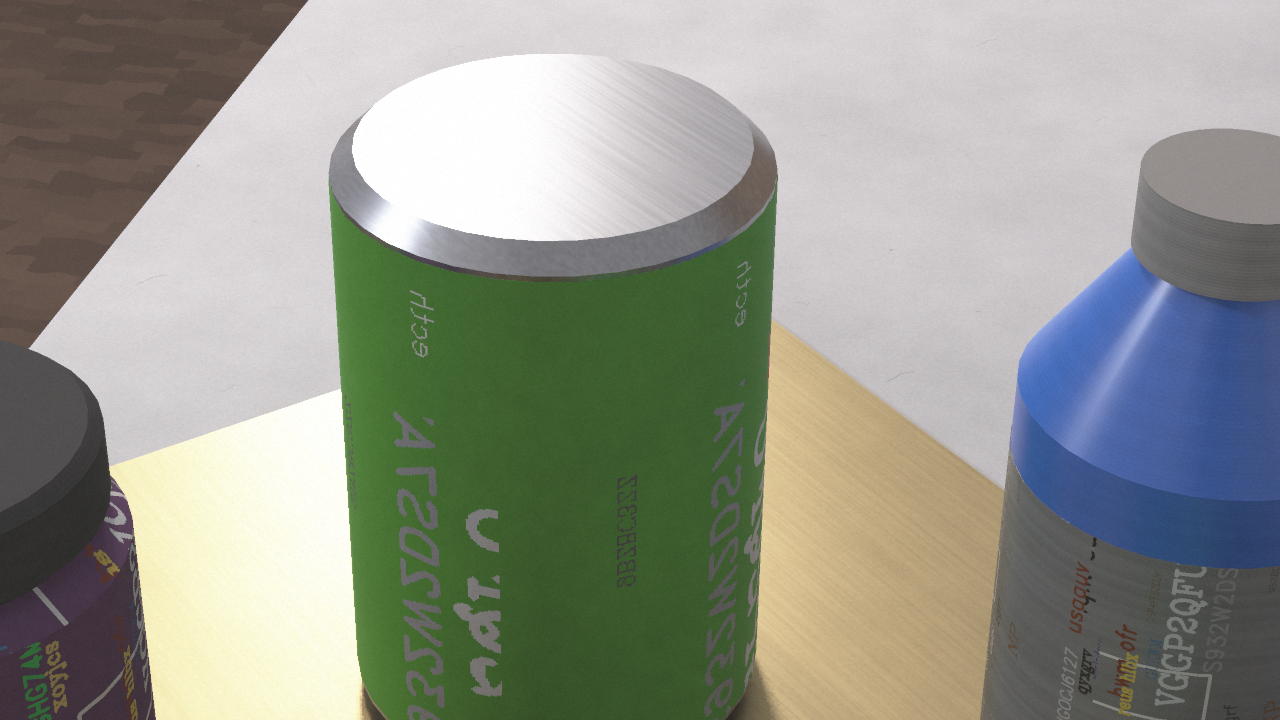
- Guess how far the can seen at column 554, row 390 is from the lens.
A) 25.2 centimetres
B) 65.3 centimetres
C) 40.5 centimetres
D) 105.1 centimetres
- C
- the depth at the point at column 666, row 620?
A) 43.7 centimetres
B) 24.4 centimetres
- A
- distance from camera to the point at column 454, row 498?
A) 169.6 centimetres
B) 42.1 centimetres
C) 84.5 centimetres
- B
- Is it the point at column 17, row 516 or the point at column 342, row 591 that's closer to the camera?
A) the point at column 17, row 516
B) the point at column 342, row 591
- A
- Estimate how far the point at column 17, row 516 lies from the can seen at column 554, row 390 in the physical scene.
A) 9.2 centimetres
B) 13.2 centimetres
- A
- Where along the depth axis is the point at column 454, row 183, counting from the camera?
A) 19.4 centimetres
B) 41.1 centimetres
- B
- Tell me the distance from the camera to the point at column 593, row 658.
A) 43.5 centimetres
B) 20.7 centimetres
- A
- Estimate the camera's range to the point at column 1161, row 498.
A) 38.2 centimetres
B) 80.9 centimetres
- A
